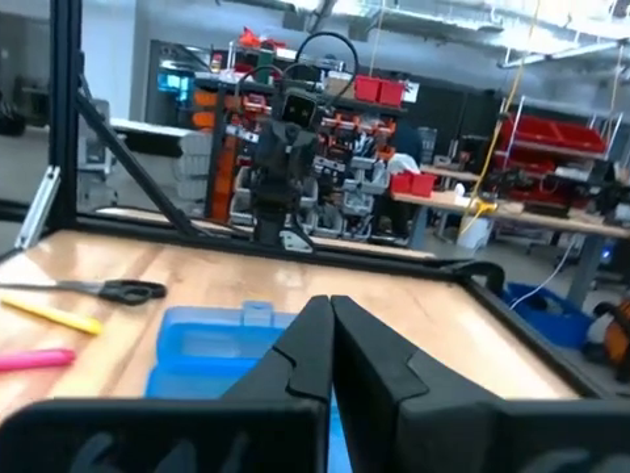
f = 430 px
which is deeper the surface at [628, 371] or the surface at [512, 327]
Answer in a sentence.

In terms of distance to the camera, between the surface at [628, 371] and the surface at [512, 327] the larger belongs to the surface at [628, 371].

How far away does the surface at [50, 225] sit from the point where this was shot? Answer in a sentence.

In camera coordinates, the surface at [50, 225] has a depth of 0.68 m.

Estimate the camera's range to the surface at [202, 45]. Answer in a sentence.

The surface at [202, 45] appears at a camera distance of 4.31 m.

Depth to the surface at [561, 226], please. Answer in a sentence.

The camera is separated from the surface at [561, 226] by 2.37 m.

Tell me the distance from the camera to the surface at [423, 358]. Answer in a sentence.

By my estimate, the surface at [423, 358] is 0.07 m from the camera.

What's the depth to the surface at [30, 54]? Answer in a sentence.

In this image, the depth of the surface at [30, 54] is roughly 4.08 m.

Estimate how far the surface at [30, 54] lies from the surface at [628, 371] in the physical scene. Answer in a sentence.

Going straight from the surface at [628, 371] to the surface at [30, 54] covers 5.45 m.

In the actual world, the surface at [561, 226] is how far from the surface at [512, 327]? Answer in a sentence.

The distance from the surface at [561, 226] to the surface at [512, 327] is 2.03 m.

